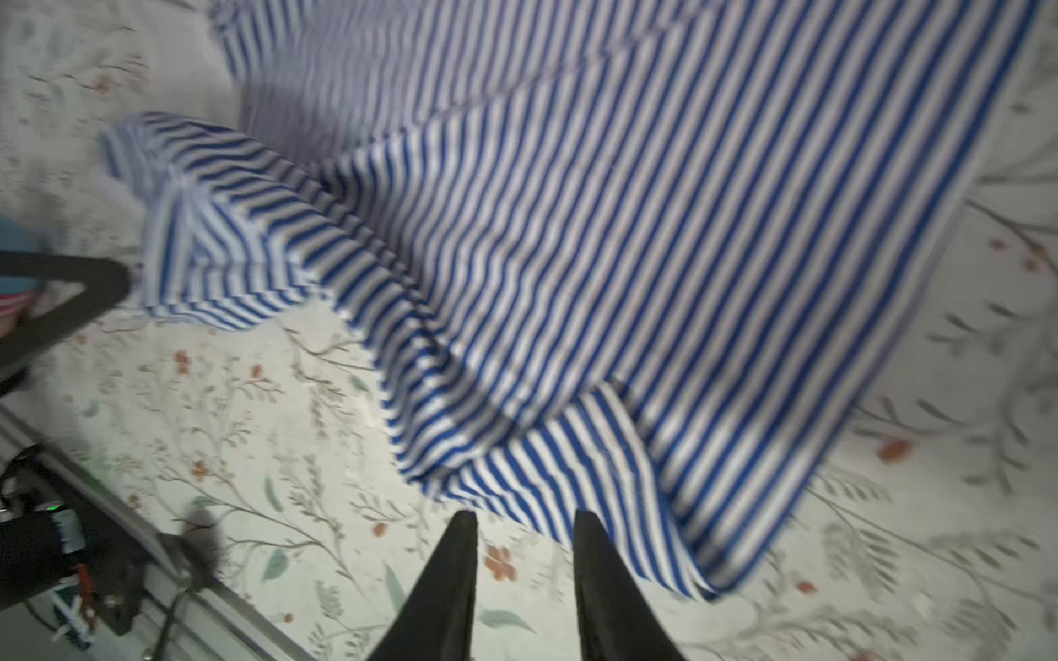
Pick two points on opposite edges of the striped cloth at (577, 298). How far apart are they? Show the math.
Real size ~ 34.6 cm
Edge pixels: (144, 298), (916, 298)
Size in pixels = 916 - 144 = 772 px
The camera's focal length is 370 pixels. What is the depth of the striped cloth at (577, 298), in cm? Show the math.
Distance from the camera = focal length * real size / size in pixels = 370 * 34.6 / 772 = 16.6 cm
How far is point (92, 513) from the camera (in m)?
0.32
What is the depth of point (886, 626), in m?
0.14
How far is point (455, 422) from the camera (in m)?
0.19
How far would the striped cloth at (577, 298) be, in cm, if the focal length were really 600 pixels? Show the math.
Distance from the camera = focal length * real size / size in pixels = 600 * 34.6 / 772 = 26.9 cm
